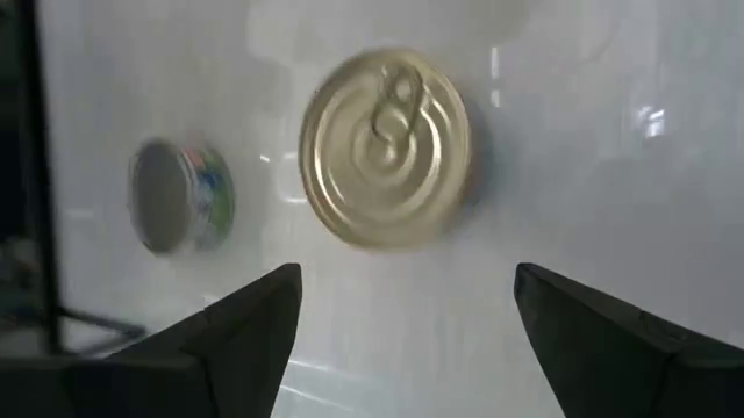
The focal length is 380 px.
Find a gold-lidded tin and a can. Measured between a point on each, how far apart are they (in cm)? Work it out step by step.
Gold-lidded tin: at (355, 184), depth ≈ 16.9 cm
Can: at (181, 197), depth ≈ 25.3 cm
Gap in the image plane ≈ 12.2 cm
Depth gap = 25.3 - 16.9 = 8.4 cm
Distance = √(gap in the image plane² + depth gap²) = √(12.2² + 8.4²) = 14.8 cm
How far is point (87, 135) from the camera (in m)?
0.40
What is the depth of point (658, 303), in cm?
14.6
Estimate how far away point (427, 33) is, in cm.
19.0
